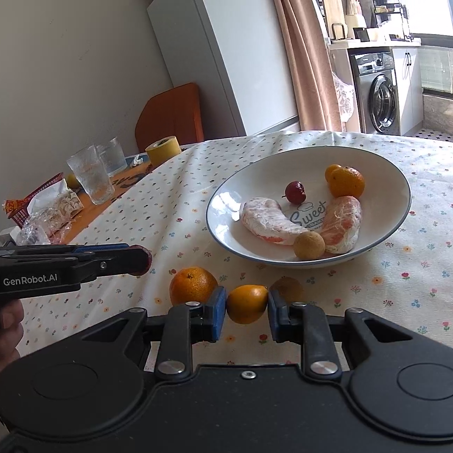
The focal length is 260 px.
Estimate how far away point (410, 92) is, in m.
1.723
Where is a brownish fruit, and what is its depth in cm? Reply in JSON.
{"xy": [287, 287], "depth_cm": 18.6}
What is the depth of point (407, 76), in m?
1.620
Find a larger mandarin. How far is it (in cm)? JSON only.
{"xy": [193, 285], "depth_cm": 19.6}
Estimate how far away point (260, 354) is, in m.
0.169
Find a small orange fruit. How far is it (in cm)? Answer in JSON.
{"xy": [246, 303], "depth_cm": 12.2}
